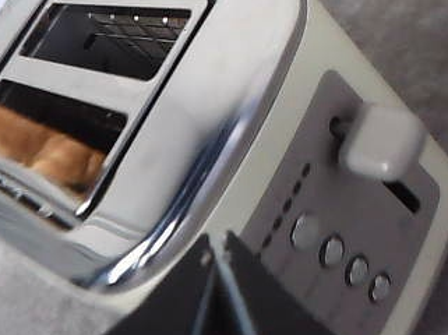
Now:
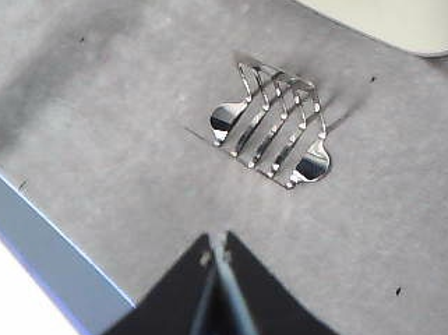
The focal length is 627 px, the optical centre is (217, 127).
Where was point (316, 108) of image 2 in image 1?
out of view
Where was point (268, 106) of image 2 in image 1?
out of view
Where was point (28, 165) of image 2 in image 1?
out of view
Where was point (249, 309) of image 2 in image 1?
on the gripper
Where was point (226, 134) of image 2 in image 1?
out of view
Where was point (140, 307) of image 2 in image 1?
on the gripper
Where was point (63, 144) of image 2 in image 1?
out of view
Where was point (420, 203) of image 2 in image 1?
out of view
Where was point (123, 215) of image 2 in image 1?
out of view
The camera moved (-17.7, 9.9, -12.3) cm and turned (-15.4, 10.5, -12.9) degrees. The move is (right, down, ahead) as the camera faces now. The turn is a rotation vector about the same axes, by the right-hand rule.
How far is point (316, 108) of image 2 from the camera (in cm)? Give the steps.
Same point in image 1: out of view, so can't triangulate
Depth ≈ 49.5 cm
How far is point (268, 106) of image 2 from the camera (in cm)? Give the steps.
Same point in image 1: out of view, so can't triangulate
Depth ≈ 51.1 cm
